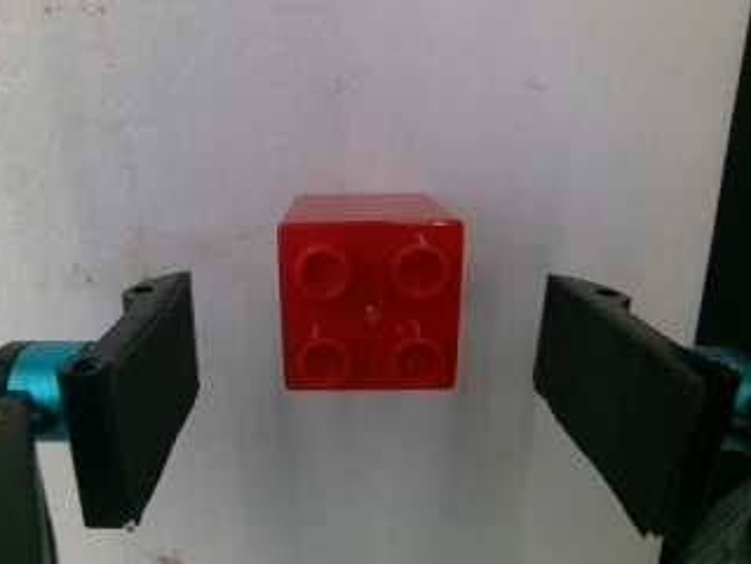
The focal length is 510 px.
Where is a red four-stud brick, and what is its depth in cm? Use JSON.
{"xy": [371, 292], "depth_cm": 8.9}
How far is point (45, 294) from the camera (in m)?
0.13
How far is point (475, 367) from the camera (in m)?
0.13
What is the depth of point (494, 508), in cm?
14.3
